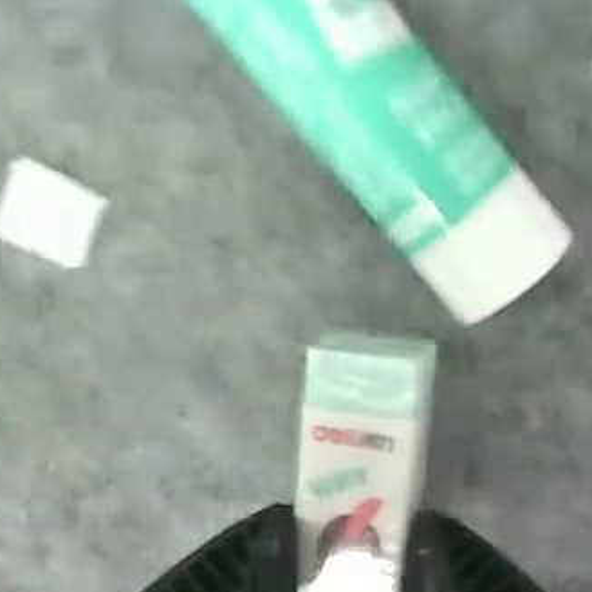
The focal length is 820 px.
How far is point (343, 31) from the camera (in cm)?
10.9
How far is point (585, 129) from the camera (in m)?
0.122
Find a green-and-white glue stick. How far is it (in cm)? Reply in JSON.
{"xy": [378, 132], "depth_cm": 11.3}
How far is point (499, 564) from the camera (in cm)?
11.6
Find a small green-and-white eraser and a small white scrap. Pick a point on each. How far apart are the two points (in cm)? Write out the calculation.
Small green-and-white eraser: pixel (356, 443), depth ≈ 12.1 cm
Small white scrap: pixel (49, 213), depth ≈ 13.2 cm
Difference across the image ≈ 6.1 cm
Depth difference = 13.2 - 12.1 = 1.1 cm
Distance = √(difference across the image² + depth difference²) = √(6.1² + 1.1²) = 6.2 cm
